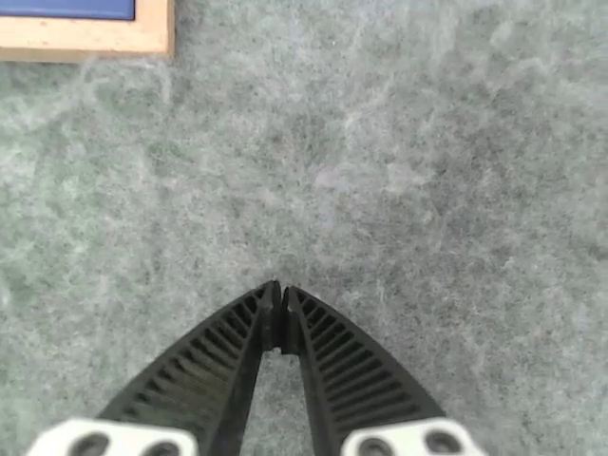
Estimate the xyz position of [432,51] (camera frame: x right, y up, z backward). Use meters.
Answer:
(0.041, 0.061, -0.148)

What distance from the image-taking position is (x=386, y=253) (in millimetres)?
140

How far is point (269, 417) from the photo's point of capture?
130mm

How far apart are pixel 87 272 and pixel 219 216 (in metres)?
0.042

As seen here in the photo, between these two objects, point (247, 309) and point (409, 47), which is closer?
point (247, 309)

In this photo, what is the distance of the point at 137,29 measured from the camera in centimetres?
13.0

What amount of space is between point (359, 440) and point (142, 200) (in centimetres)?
9.6

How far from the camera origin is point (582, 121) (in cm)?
15.3

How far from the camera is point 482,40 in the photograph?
151 mm

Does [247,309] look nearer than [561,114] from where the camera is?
Yes

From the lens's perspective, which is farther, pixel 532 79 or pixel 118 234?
pixel 532 79

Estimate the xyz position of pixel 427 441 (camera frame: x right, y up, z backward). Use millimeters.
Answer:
(20, -37, -74)

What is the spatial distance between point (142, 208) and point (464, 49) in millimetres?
120

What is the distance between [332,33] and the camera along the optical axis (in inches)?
5.73

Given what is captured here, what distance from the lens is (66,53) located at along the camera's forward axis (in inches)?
5.10

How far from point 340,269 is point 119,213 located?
2.79 inches

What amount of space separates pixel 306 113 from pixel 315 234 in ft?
0.132

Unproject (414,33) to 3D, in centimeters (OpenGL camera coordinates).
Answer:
(3.5, 6.7, -14.8)

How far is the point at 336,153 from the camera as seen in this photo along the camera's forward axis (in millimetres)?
142

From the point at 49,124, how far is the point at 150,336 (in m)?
0.072

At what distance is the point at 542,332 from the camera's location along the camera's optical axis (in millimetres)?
144
